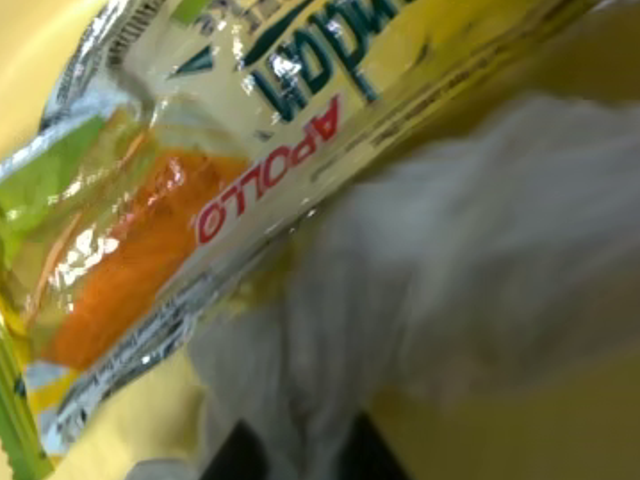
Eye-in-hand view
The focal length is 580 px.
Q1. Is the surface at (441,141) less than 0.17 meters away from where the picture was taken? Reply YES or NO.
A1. YES.

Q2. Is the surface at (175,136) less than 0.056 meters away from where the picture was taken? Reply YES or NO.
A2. NO.

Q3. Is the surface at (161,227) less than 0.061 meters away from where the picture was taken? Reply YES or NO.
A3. NO.

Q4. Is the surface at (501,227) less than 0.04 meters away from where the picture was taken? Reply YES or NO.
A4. NO.

